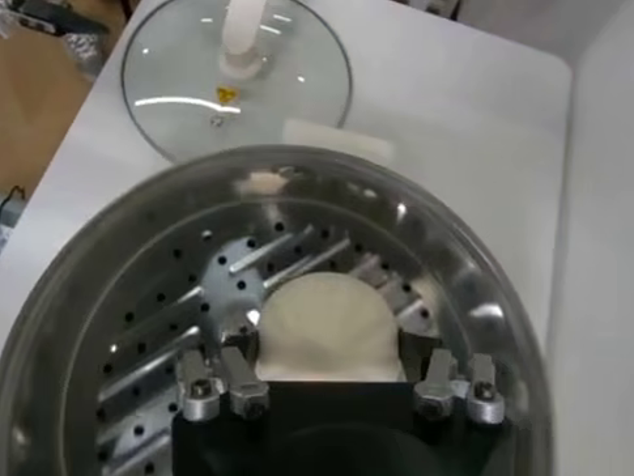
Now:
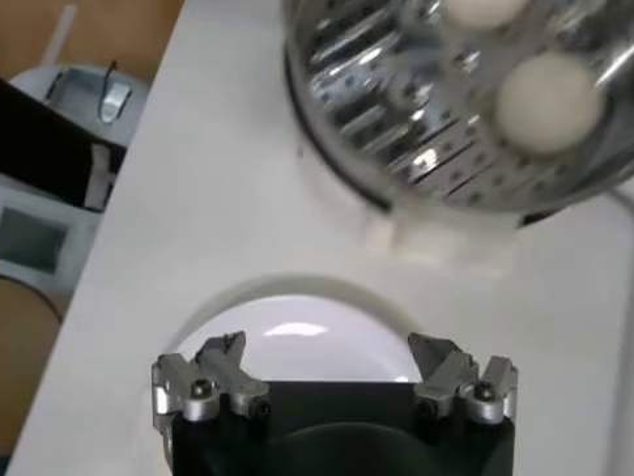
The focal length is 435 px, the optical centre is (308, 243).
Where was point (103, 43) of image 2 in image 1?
[17, 158]
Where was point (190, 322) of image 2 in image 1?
out of view
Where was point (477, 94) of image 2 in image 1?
hidden
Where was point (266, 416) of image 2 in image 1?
on the gripper
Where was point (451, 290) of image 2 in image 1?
out of view
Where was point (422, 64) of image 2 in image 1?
hidden
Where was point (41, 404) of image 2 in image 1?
out of view
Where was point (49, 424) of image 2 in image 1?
out of view
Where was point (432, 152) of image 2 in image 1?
out of view
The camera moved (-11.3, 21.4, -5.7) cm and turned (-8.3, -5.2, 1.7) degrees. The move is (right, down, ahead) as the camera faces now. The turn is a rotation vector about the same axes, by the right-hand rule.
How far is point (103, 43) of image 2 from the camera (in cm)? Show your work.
In image 1: (17, 158)
Lens distortion: small
Corrected for the turn = (17, 158) rotated by (8.3, 5.2, -1.7) degrees = (58, 105)
Shift in y = 105 - 43 = 62 px
Pixels from centre = 105 - 243 = -138 px
Depth = (focal length * move down - pixels from centre * move ahead) / shift = (435 * 21.4 - (-138) * (-5.7)) / 62 = (9309 - 786.6) / 62 = 8522.4 / 62 = 137.5 cm
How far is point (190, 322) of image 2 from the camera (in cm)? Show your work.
In image 1: out of view, so can't triangulate
Depth ~ 46.3 cm
